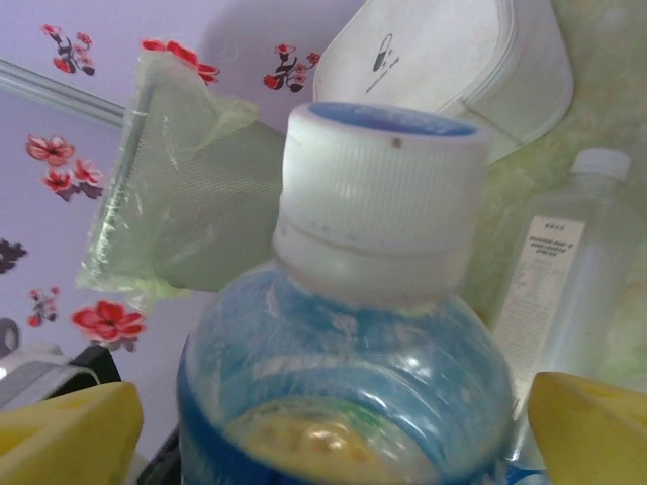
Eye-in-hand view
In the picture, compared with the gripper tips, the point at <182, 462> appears lower.
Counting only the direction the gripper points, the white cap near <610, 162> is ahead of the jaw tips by 0.174m.
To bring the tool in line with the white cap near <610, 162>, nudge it right.
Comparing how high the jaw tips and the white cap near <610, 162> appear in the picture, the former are lower.
